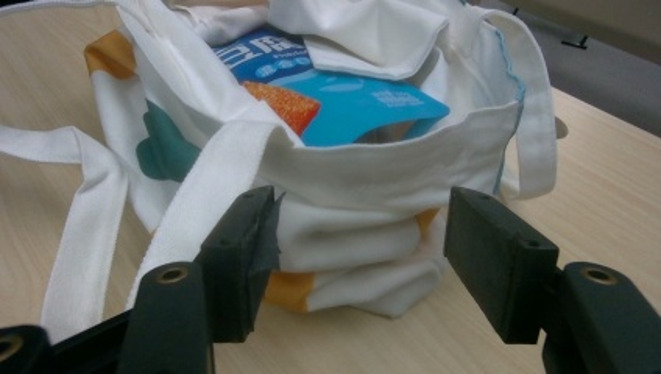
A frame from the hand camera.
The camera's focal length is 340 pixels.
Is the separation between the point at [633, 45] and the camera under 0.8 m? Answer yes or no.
No.
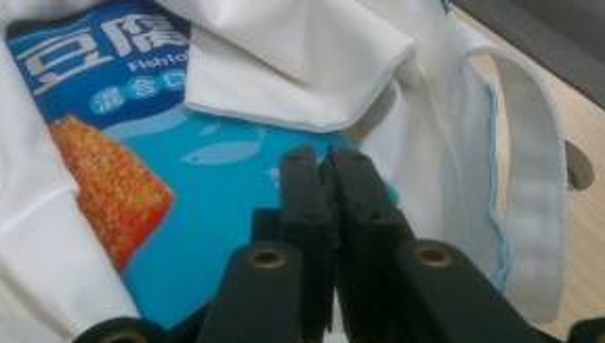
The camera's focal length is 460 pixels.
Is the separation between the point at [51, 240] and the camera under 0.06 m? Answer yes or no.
No.
